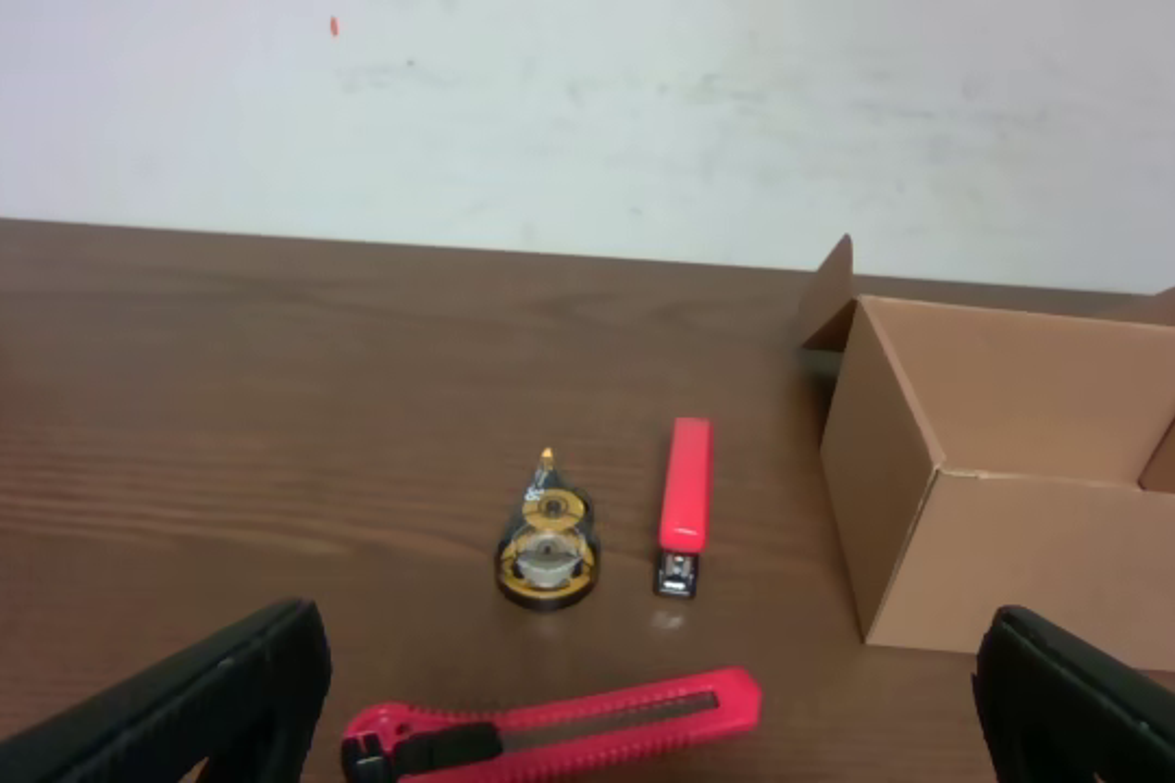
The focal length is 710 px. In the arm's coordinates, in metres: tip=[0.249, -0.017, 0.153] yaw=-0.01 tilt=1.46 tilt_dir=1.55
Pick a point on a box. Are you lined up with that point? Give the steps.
Box: at (1154, 466)
Going straight down, the gripper lands: below the image
Error right in the image ≈ 0.296 m
Error up in the image ≈ 0.246 m
Image right, in the arm's axes = (cos(yaw), sin(yaw)) = (cos(-0.01), sin(-0.01)) = (1.000, -0.010)
Image up, in the arm's axes = (-sin(yaw), cos(yaw)) = (0.010, 1.000)
Move = error right × image right + error up × image up = 0.296 × (1.000, -0.010) + 0.246 × (0.010, 1.000) = (0.298, 0.243) m
Target = tip + move = (0.249, -0.017) + (0.298, 0.243) = (0.547, 0.226) m
Distance to move = √(0.298² + 0.243²) = 0.385 m
Lined up (within 0.02 m)? 0.385 ≥ 0.02, so no
